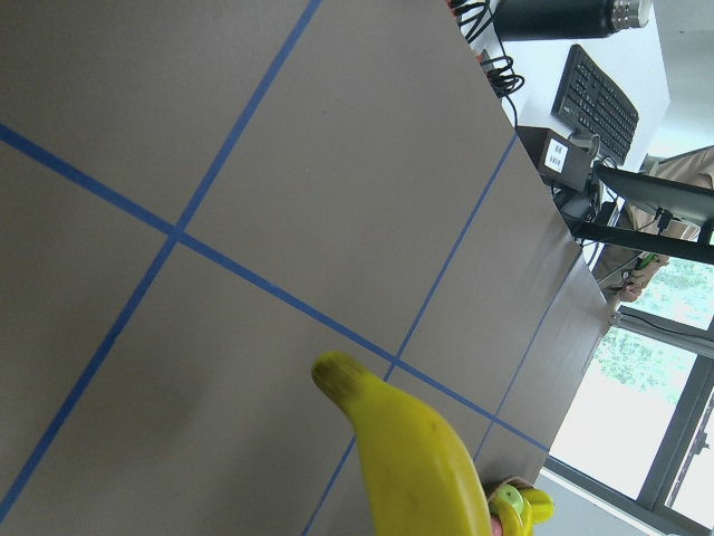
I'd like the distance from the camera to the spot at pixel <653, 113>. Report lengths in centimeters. 145.8
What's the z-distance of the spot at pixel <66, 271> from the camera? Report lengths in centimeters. 40.4
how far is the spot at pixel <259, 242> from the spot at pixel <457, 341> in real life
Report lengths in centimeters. 44.4
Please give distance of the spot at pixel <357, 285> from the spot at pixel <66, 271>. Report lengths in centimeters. 33.1
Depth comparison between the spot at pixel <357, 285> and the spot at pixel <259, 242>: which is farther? spot at pixel <357, 285>
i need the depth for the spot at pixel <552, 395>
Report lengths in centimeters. 123.0
